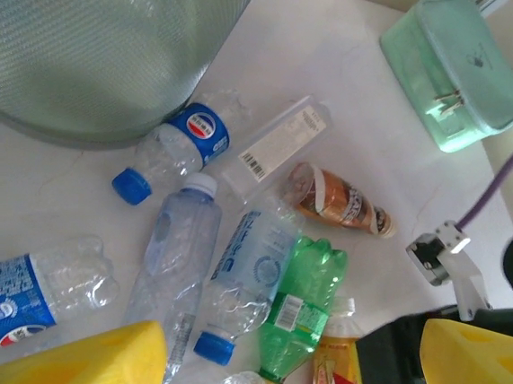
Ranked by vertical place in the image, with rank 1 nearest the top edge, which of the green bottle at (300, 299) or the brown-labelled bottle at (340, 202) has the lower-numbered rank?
The brown-labelled bottle.
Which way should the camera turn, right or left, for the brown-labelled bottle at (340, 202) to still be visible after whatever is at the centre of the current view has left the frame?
Right.
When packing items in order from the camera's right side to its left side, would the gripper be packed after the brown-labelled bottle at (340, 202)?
Yes.
